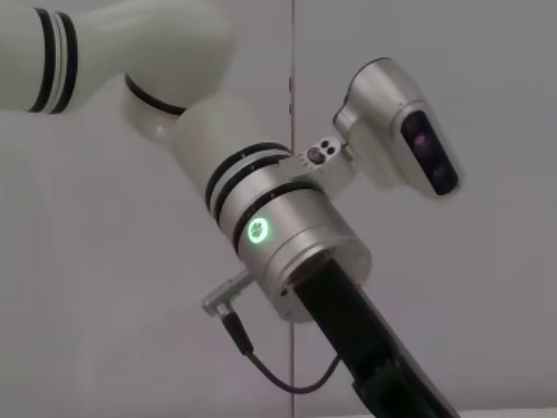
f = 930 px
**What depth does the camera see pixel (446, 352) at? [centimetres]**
Looks like 74cm.

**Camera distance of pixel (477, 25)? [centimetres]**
Pixel (477, 25) sits about 70cm away.

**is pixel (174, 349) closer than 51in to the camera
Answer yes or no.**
Yes

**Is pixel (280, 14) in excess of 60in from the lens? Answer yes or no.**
No

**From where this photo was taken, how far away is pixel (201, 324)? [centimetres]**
Close to 72cm.

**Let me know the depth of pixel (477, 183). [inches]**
About 28in.

